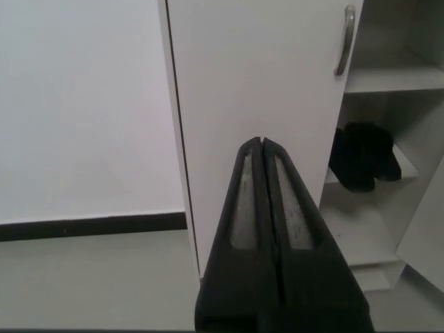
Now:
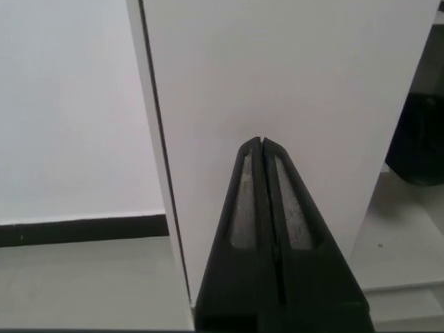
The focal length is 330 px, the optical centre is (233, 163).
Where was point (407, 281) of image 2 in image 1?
[357, 260]
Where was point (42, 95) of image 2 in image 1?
[93, 125]
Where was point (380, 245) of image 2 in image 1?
[341, 235]
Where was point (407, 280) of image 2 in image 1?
[357, 260]
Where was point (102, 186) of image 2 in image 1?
[131, 191]
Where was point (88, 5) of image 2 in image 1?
[131, 66]
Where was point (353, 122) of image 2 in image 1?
[306, 156]
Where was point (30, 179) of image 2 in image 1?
[78, 185]
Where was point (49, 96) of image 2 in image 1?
[98, 126]
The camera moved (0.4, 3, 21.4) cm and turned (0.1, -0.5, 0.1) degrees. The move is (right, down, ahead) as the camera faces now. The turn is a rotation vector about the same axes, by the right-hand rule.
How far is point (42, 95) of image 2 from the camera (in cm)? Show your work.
Match in image 1: (93, 125)
Lens distortion: small
With the camera's turn undone = (93, 125) rotated by (-0.1, 0.5, -0.1) degrees = (96, 126)
Disparity in x = 96 − 42 = 54 px
Pixels from centre = 96 − 233 = -137 px
Depth = (focal length × move right − pixels from centre × move ahead) ÷ disparity = (330 × 0.4 − (-137) × 21.4) ÷ 54 = (132 − (-2931.8)) ÷ 54 = 3063.8 ÷ 54 = 56.7 cm
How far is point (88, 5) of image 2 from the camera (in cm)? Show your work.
Match in image 1: (131, 66)
Lens distortion: small
With the camera's turn undone = (131, 66) rotated by (-0.1, 0.5, -0.1) degrees = (134, 67)
Disparity in y = 67 − 5 = 62 px
Pixels from centre = 67 − 163 = -96 px
Depth = (focal length × move down − pixels from centre × move ahead) ÷ disparity = (330 × 3 − (-96) × 21.4) ÷ 62 = (990 − (-2054.4)) ÷ 62 = 3044.4 ÷ 62 = 49.1 cm
